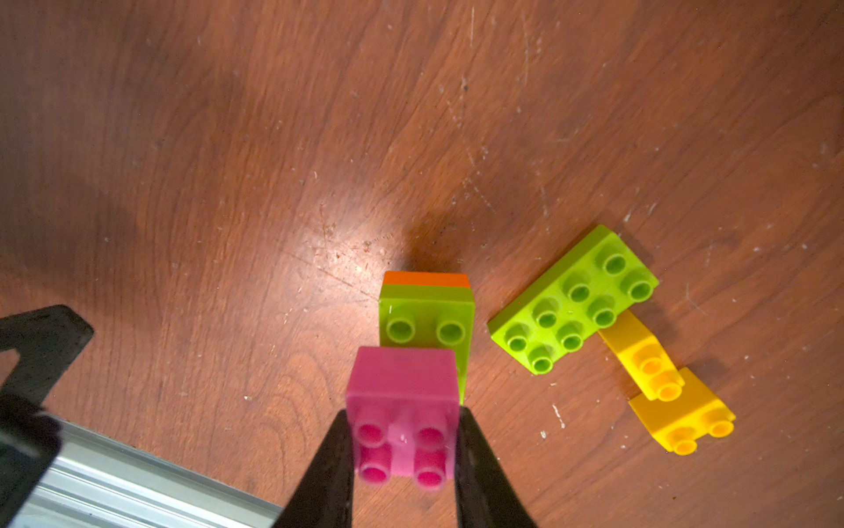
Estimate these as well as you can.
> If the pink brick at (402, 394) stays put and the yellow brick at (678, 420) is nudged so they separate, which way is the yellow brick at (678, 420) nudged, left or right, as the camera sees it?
Right
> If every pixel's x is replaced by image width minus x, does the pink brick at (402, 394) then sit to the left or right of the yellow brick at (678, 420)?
Right
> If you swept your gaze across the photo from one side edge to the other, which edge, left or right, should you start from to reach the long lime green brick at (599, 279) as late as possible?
Left
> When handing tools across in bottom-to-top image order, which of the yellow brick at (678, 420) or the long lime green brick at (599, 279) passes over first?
The yellow brick
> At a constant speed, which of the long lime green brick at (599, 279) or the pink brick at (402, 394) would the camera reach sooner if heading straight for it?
The pink brick
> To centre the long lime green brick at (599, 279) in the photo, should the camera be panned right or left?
Right
